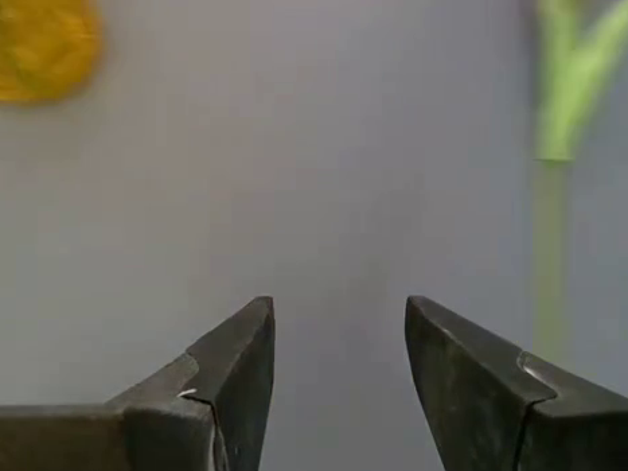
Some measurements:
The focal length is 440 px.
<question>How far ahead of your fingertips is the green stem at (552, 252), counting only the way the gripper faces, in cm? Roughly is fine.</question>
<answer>That'd be 10 centimetres.</answer>
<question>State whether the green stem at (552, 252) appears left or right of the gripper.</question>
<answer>Hmm, right.</answer>
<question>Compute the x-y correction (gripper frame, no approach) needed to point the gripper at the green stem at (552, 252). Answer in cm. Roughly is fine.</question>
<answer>Move the gripper 11 centimetres to the right and 2 centimetres down.</answer>
